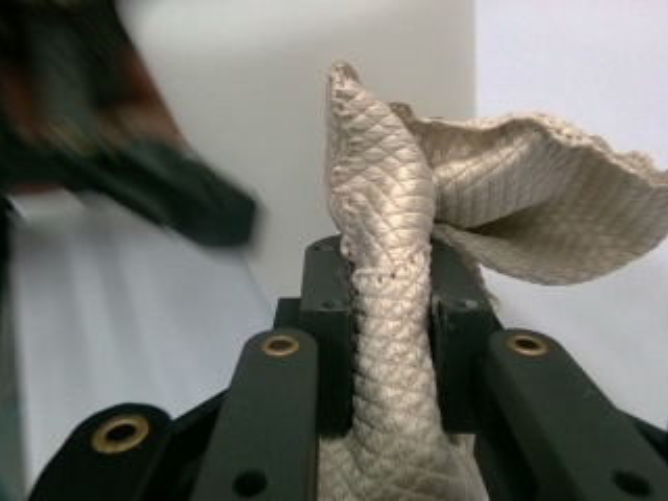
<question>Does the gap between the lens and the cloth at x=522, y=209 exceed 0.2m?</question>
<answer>No.</answer>
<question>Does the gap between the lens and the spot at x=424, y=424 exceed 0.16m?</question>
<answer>No.</answer>
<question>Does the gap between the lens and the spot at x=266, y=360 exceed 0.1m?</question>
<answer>No.</answer>
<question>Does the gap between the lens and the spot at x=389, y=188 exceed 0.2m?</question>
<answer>No.</answer>
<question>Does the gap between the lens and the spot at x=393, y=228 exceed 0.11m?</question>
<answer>No.</answer>
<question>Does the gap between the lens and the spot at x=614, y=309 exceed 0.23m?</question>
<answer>No.</answer>
